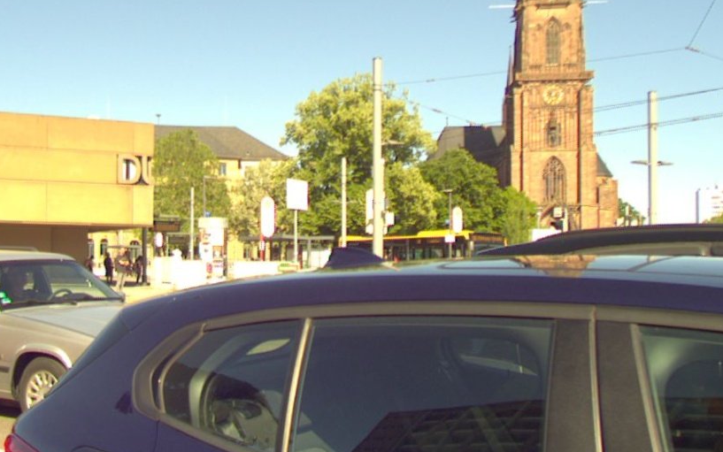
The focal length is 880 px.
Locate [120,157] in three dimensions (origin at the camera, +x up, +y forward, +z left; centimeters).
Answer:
(308, 3918, 1098)

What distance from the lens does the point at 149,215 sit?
39822 millimetres

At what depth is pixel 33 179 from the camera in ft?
121

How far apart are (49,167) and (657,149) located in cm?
2400

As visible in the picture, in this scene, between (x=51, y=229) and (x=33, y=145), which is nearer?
(x=33, y=145)

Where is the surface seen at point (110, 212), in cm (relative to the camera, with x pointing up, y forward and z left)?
(63, 3883, 1138)

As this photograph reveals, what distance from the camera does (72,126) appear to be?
125 feet

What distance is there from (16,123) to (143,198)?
666cm

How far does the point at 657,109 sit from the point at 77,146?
2315cm

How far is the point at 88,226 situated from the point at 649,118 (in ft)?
74.6

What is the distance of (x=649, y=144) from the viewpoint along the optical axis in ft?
107

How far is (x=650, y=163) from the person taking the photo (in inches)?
1289

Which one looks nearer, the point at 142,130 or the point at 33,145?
the point at 33,145

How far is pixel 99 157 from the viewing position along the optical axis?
38639 millimetres

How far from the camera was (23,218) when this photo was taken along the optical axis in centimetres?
3658

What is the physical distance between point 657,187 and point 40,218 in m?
24.3

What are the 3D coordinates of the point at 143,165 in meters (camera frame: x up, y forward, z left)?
(2.73, 39.80, 10.06)

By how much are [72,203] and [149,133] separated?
493 centimetres

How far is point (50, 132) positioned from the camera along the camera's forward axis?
37.4 metres

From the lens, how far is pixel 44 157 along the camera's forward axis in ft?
122
